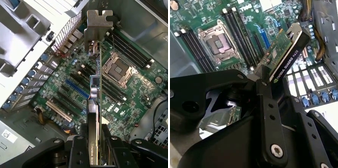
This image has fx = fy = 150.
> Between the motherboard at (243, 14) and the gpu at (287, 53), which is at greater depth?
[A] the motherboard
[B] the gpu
[A] the motherboard
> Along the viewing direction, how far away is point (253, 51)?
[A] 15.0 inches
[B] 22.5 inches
[A] 15.0 inches
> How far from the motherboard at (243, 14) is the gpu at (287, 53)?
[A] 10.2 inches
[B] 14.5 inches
[A] 10.2 inches
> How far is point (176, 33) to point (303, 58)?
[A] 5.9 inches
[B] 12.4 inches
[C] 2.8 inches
[B] 12.4 inches
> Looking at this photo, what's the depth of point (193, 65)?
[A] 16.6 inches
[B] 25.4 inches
[A] 16.6 inches
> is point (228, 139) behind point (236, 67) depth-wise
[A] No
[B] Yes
[A] No
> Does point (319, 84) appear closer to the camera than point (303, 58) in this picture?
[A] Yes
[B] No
[A] Yes
